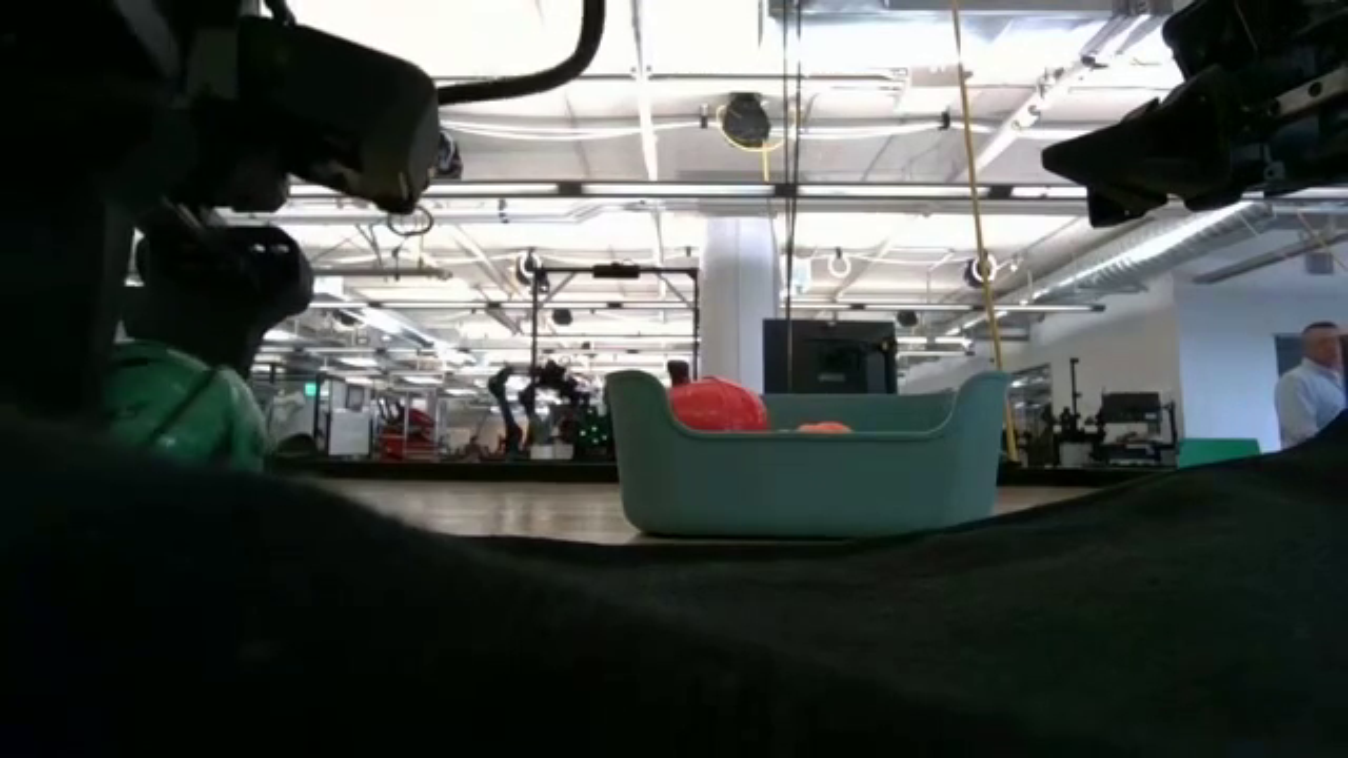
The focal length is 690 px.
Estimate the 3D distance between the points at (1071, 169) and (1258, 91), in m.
0.08
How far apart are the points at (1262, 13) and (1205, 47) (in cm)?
2.9
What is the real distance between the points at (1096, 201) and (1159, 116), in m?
0.11
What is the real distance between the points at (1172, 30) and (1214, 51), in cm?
2.8
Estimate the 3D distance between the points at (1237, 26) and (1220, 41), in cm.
1.2
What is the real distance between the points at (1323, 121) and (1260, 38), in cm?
6.5
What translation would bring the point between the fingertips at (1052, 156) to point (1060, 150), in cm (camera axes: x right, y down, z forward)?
0.2, -0.2, -0.5
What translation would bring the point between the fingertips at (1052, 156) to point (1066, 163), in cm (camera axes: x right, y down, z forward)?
0.5, 0.5, -0.5
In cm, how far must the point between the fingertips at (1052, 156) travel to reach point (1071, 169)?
1.2
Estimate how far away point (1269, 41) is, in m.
0.35
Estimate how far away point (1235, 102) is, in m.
0.34
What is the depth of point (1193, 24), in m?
0.38
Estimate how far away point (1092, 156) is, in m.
0.36
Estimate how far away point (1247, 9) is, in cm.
34.6
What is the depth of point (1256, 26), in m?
0.35
